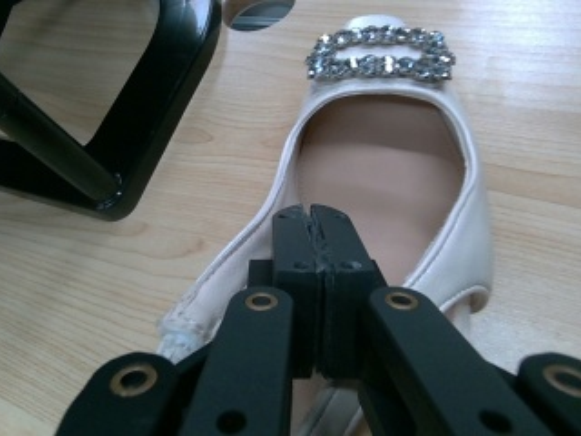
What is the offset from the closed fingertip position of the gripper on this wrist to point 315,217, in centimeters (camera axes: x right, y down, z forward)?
(0.3, -0.7, 1.3)

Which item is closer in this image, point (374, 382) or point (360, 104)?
point (374, 382)

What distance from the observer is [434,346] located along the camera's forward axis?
6.1cm

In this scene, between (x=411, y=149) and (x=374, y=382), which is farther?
(x=411, y=149)

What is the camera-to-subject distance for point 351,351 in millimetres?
81

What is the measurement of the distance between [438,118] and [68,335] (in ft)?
0.62

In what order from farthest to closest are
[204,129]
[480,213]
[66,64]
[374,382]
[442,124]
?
1. [66,64]
2. [204,129]
3. [442,124]
4. [480,213]
5. [374,382]

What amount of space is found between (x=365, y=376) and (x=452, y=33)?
20.0 cm

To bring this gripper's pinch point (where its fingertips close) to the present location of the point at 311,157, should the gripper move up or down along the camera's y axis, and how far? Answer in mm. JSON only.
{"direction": "up", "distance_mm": 35}

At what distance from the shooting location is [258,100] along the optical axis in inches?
8.56

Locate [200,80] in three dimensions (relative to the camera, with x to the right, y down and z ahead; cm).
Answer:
(-5.4, -8.2, 23.4)

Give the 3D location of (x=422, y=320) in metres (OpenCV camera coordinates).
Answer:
(0.022, 0.017, 0.068)

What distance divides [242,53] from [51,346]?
0.616 feet

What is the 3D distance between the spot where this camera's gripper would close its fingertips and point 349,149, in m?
0.08

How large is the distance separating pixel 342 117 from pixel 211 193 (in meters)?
0.07

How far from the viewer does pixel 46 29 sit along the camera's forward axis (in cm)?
29.0

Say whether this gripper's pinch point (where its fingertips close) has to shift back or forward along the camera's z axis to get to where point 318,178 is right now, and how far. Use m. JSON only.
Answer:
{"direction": "forward", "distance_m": 0.069}

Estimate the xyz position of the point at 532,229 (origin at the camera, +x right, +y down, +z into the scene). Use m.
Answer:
(0.096, 0.005, 0.160)

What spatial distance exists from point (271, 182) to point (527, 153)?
0.374 feet

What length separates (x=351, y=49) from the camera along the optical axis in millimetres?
163

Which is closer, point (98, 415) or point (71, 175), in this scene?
point (98, 415)

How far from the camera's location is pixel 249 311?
70 millimetres

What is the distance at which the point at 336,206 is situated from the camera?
179 millimetres

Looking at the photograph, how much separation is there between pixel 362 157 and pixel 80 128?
173mm

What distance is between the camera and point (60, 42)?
0.28 metres

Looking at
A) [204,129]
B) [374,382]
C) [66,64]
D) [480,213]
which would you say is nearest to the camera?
[374,382]

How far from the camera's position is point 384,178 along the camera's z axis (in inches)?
6.90
